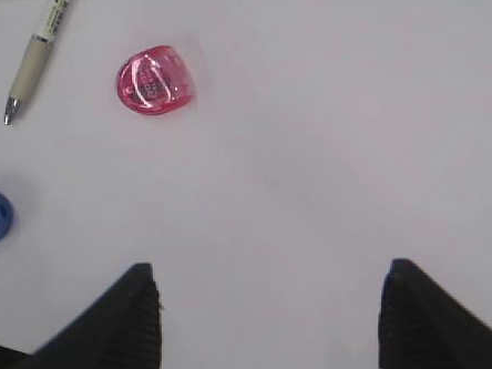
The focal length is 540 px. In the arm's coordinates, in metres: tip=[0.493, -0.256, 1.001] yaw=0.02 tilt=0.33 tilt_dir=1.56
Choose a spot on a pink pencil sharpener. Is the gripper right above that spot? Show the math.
Pink pencil sharpener: pixel (155, 84)
Where the gripper would land: (256, 170)
Error right in the picture ≈ -0.059 m
Error up in the picture ≈ 0.052 m
Picture right, in the arm's axes = (cos(yaw), sin(yaw)) = (cos(0.02), sin(0.02)) = (1.000, 0.020)
Picture up, in the arm's axes = (-sin(yaw), cos(yaw)) = (-0.020, 1.000)
Move = error right × picture right + error up × picture up = -0.059 × (1.000, 0.020) + 0.052 × (-0.020, 1.000) = (-0.060, 0.051) m
New position = tip + move = (0.493, -0.256) + (-0.060, 0.051) = (0.433, -0.205) m
Distance to move = √((-0.060)² + 0.051²) = 0.079 m
Lined up (within 0.02 m)? 0.079 ≥ 0.02, so no
